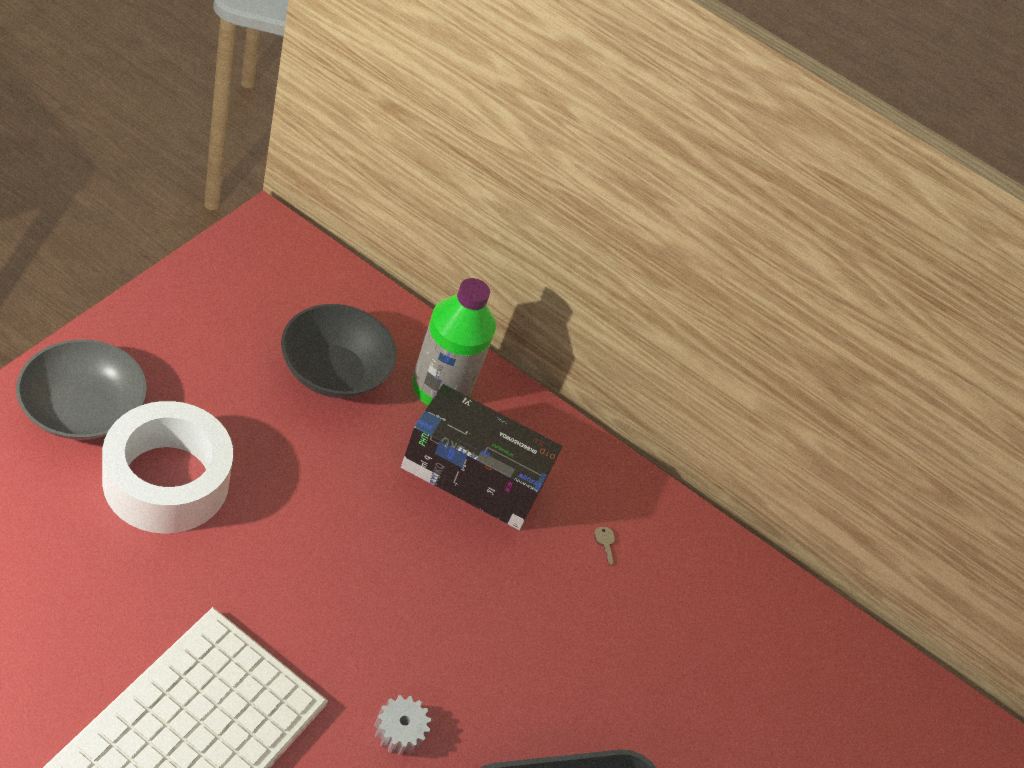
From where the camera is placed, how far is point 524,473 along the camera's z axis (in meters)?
1.146

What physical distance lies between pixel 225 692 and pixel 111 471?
0.726 feet

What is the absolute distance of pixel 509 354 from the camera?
1.337 metres

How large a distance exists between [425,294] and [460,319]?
19.7cm

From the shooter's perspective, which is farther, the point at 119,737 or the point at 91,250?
the point at 91,250

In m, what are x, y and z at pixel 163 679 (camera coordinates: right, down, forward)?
(-0.286, 0.243, 0.990)

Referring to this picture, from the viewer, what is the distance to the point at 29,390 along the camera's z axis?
1.126m

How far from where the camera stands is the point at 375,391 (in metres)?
1.251

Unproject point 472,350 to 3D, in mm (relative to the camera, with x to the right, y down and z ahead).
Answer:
(-39, -33, 1187)

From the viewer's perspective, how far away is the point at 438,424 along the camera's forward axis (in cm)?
115.6

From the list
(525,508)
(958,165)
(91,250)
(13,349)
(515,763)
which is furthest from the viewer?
(91,250)

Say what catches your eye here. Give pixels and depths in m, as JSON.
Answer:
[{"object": "bowl", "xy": [338, 350], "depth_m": 1.267}]

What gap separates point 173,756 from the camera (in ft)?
3.132

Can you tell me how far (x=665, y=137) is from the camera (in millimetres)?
1058

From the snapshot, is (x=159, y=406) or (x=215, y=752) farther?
(x=159, y=406)

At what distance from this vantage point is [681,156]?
1060mm

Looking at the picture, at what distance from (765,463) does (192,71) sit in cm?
177.9

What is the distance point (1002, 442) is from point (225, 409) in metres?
0.722
